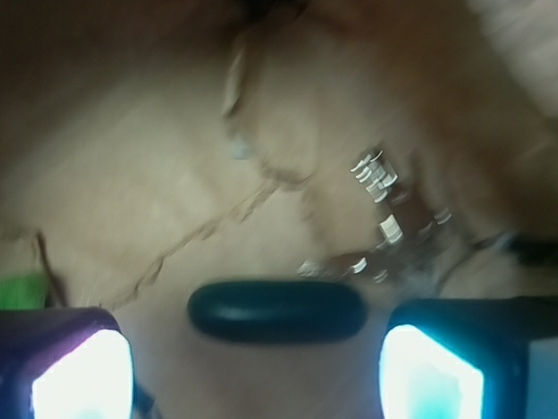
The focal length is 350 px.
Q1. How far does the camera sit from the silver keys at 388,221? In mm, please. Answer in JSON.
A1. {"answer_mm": 164}

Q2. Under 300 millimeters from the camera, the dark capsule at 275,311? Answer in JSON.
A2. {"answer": true}

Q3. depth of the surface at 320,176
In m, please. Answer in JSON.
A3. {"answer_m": 0.163}

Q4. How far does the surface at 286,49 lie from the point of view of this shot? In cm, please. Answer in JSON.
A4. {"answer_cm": 16.7}

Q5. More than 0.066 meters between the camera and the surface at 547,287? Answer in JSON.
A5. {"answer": true}

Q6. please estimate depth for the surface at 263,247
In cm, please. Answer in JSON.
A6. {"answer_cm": 15.1}

